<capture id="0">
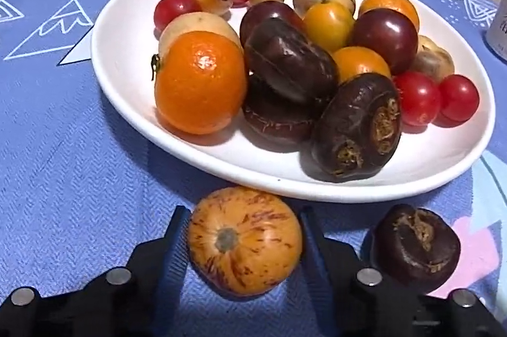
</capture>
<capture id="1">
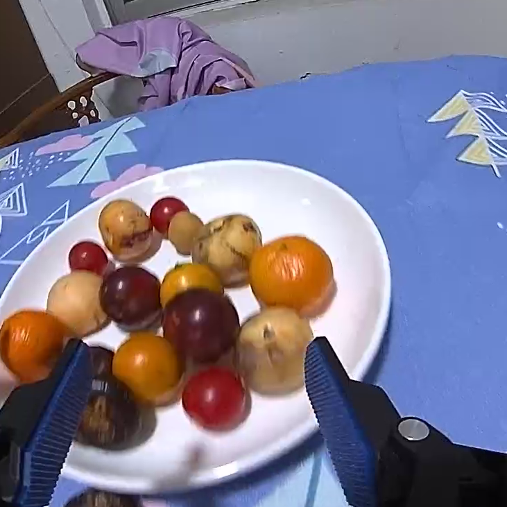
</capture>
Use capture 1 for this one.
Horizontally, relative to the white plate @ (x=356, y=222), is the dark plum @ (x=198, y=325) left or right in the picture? Left
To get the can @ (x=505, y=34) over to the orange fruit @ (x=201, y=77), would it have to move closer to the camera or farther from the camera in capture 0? Closer
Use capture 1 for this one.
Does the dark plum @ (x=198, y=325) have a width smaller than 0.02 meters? No
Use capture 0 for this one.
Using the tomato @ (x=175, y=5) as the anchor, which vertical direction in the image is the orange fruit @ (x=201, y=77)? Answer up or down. Down
